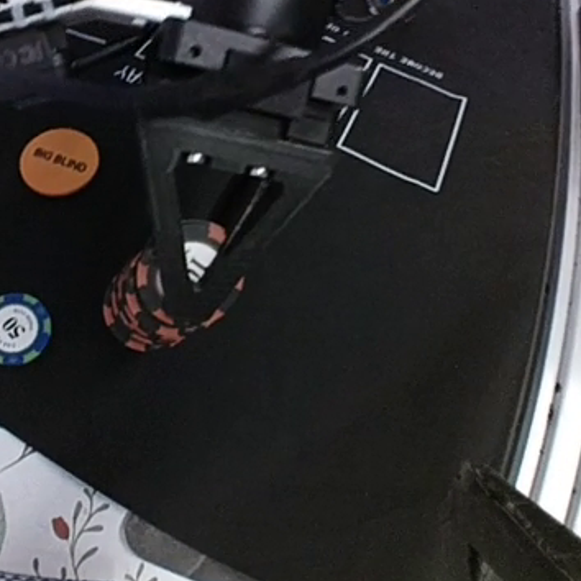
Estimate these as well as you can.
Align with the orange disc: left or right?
left
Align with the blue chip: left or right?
left
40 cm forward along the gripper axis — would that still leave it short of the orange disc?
No
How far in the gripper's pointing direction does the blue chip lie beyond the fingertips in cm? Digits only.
15.5
